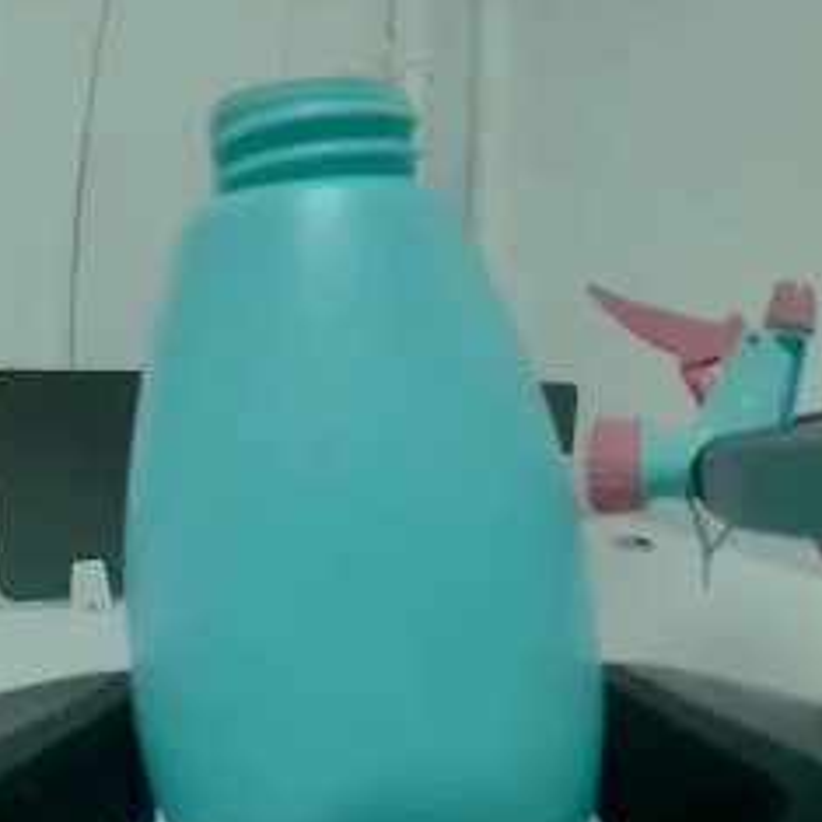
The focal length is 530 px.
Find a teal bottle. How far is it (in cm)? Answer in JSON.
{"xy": [355, 557], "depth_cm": 5.2}
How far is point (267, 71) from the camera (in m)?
0.759
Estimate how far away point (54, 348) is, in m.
0.656
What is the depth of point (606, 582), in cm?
63.1
